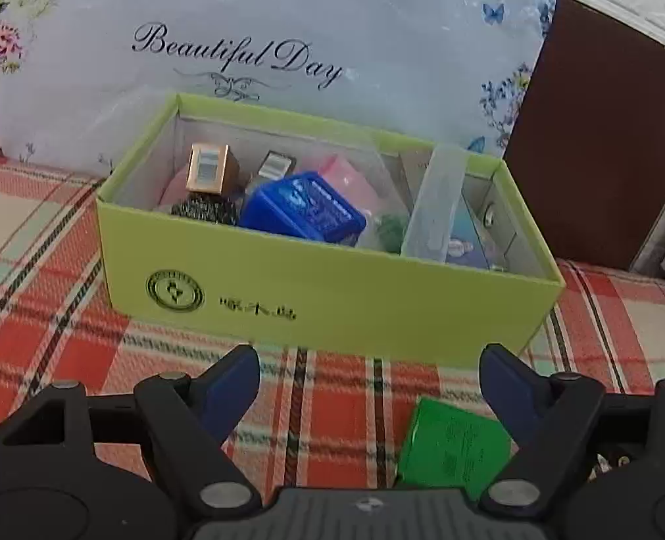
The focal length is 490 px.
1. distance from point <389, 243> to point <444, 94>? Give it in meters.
~0.136 meters
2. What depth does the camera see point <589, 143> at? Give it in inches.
~15.7 inches
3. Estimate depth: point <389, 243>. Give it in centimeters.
~34.6 centimeters
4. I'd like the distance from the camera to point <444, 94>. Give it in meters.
~0.373 meters
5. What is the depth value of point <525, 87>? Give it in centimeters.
~36.9 centimeters
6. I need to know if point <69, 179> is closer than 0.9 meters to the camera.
yes
